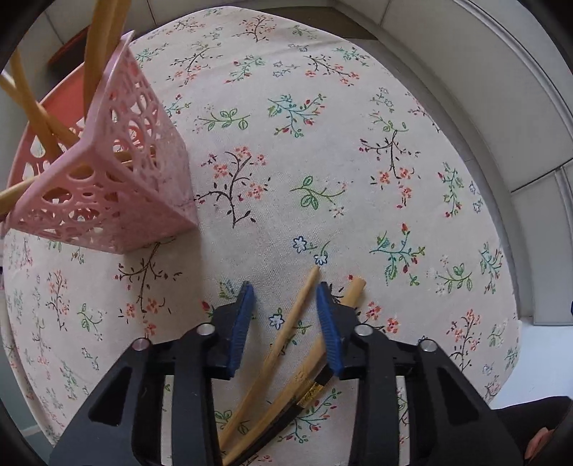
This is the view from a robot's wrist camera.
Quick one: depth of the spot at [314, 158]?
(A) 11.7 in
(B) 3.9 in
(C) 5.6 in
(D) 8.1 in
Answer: (C) 5.6 in
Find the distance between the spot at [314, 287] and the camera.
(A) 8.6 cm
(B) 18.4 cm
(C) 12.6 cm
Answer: (C) 12.6 cm
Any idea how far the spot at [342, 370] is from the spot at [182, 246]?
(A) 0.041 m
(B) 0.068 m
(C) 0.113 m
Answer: (C) 0.113 m
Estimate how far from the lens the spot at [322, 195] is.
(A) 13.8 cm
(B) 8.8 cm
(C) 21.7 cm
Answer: (A) 13.8 cm
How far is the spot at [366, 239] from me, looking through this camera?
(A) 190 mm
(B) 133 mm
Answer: (B) 133 mm
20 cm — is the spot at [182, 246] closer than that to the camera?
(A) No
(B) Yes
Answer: (B) Yes
